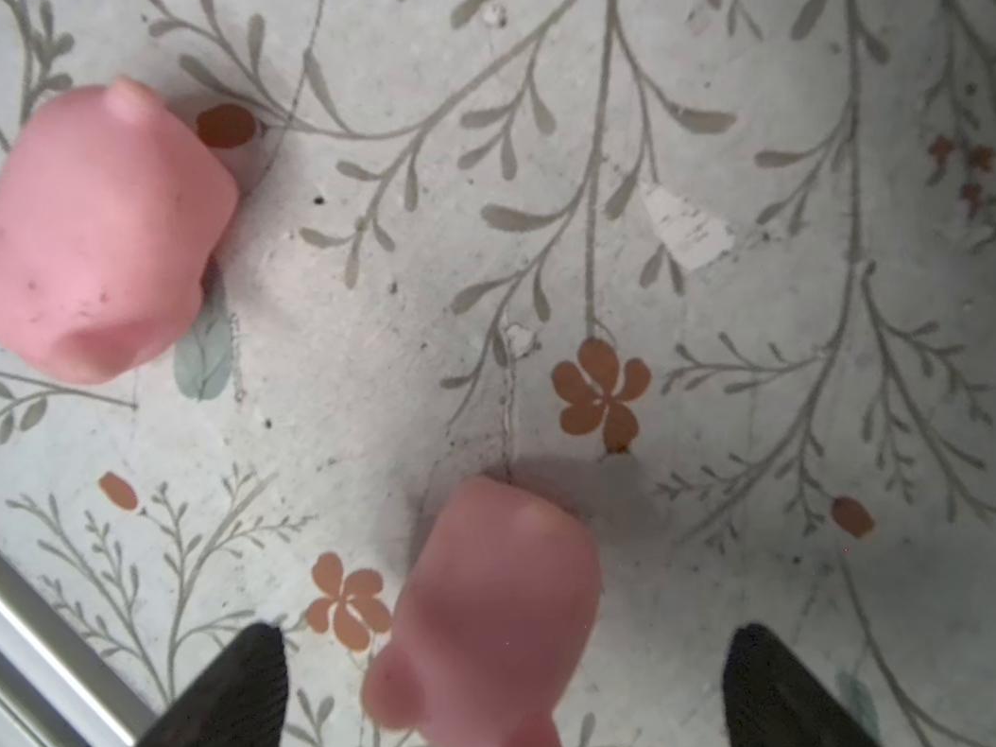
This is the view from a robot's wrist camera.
Operator: In which lateral direction, left or right, does the pink pig at <77, 269> sit relative to the gripper?
Robot: left
Operator: What's the remaining forward stroke to the pink pig at <77, 269> in centimetres?
Robot: approx. 2.1 cm
